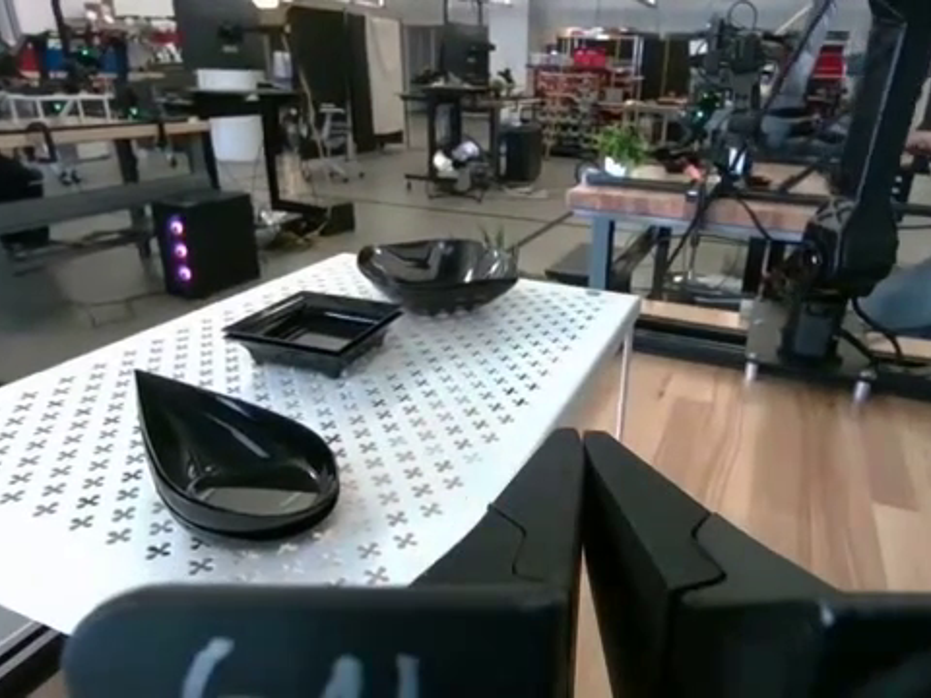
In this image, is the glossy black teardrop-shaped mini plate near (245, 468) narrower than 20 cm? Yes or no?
Yes
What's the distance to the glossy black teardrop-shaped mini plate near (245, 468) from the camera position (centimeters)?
20.9 cm
